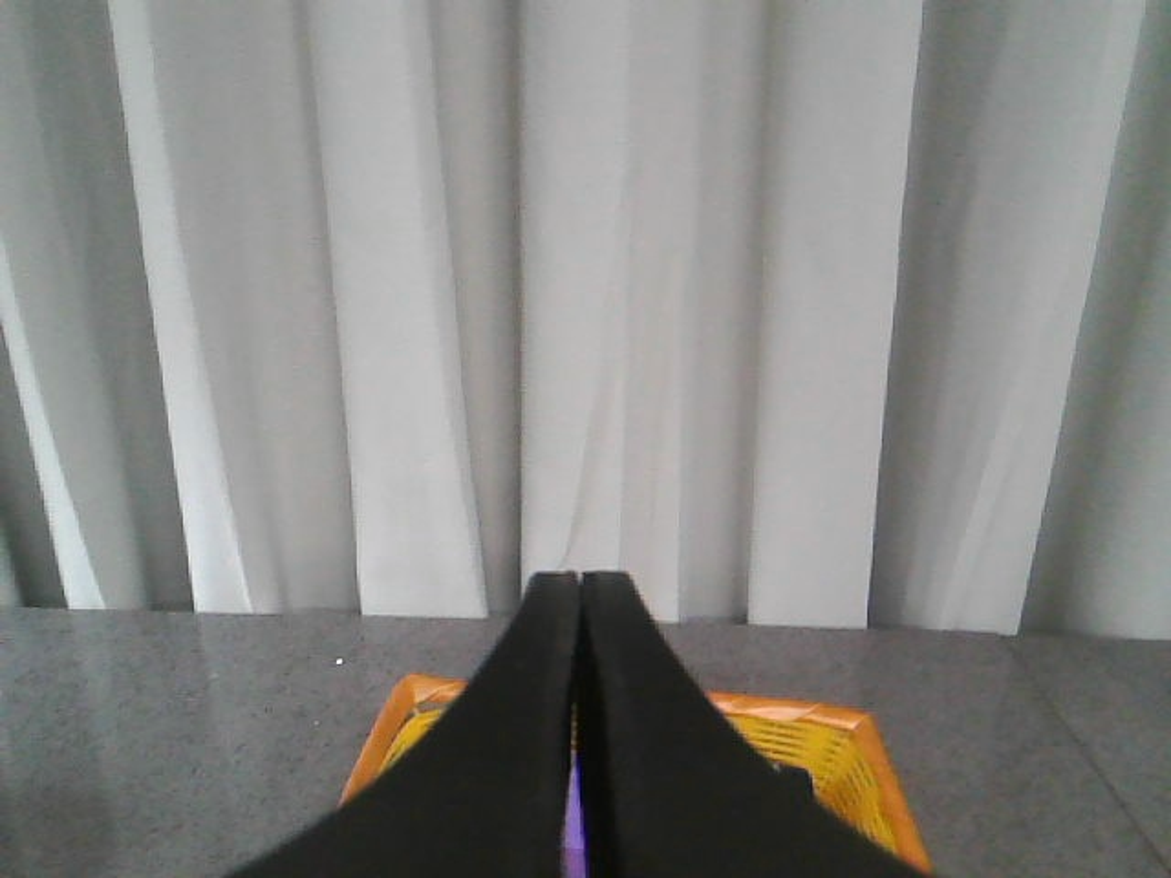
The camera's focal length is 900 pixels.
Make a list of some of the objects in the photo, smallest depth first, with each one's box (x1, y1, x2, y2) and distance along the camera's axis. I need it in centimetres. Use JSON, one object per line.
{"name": "yellow plastic crate", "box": [342, 675, 929, 873], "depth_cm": 53.8}
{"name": "white curtain", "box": [0, 0, 1171, 637], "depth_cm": 63.0}

